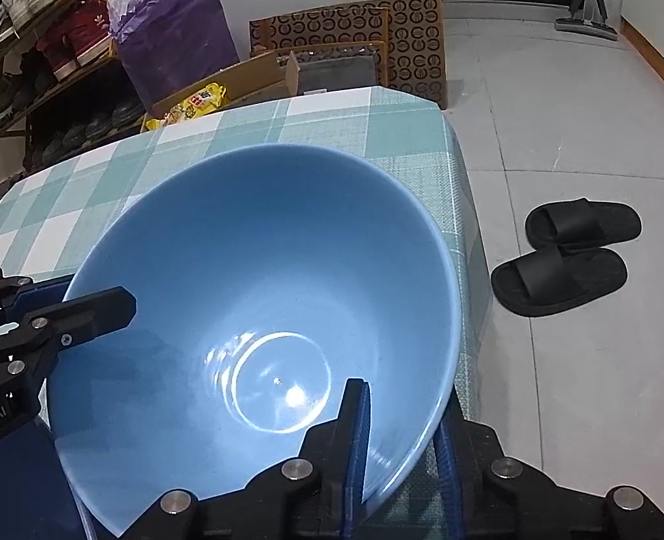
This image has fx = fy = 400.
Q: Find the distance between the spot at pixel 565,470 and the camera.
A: About 47.1 centimetres.
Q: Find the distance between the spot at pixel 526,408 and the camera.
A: About 54.4 centimetres.
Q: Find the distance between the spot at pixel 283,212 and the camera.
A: About 18.6 centimetres.
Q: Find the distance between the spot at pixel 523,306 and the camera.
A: About 62.0 centimetres.
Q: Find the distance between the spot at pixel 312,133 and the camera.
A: About 30.4 centimetres.
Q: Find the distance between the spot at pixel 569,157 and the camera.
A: About 81.3 centimetres.
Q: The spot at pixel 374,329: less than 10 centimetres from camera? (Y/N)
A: N
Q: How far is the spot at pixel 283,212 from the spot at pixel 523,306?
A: About 56.0 centimetres, straight-line.
